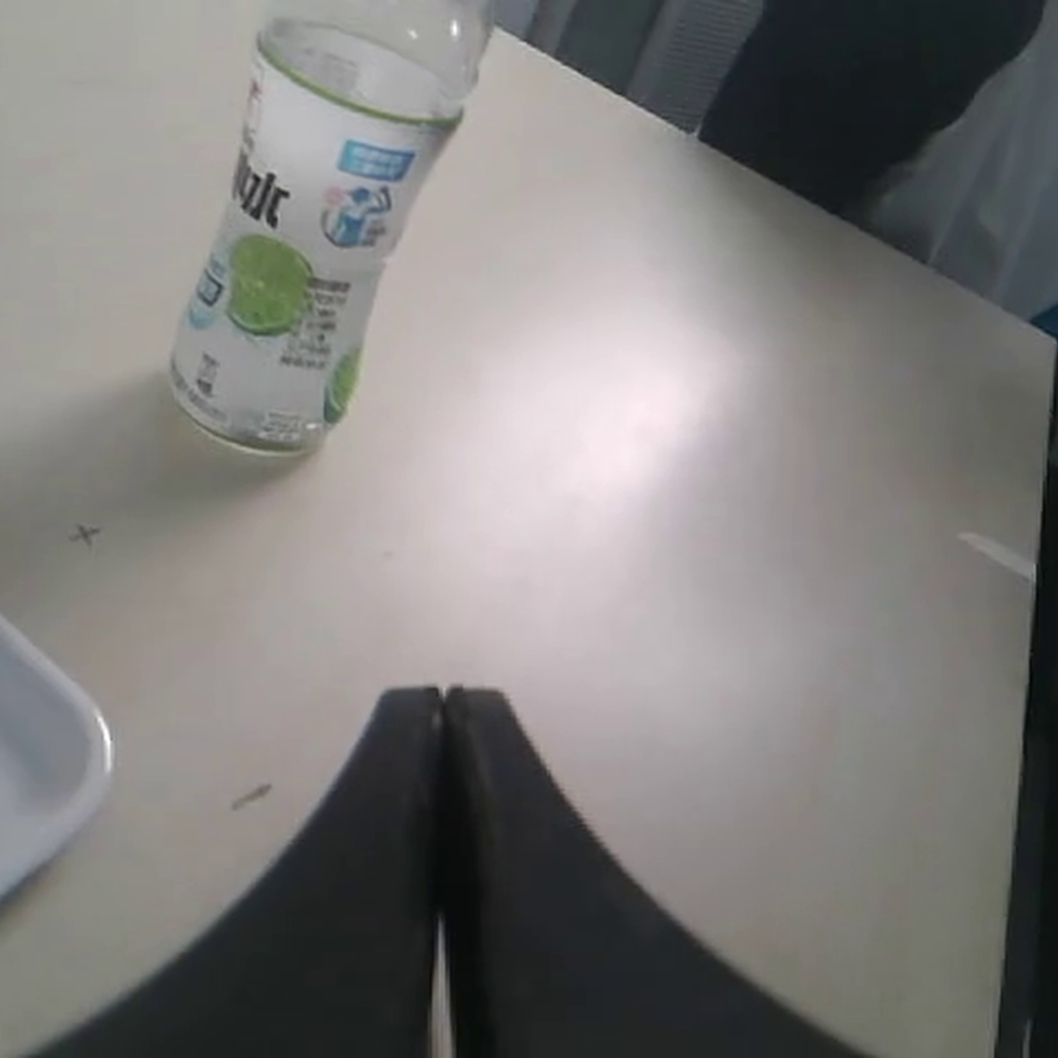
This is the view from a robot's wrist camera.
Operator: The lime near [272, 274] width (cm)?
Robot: approx. 2.5 centimeters
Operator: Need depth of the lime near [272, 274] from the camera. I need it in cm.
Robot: approx. 35.5 centimeters
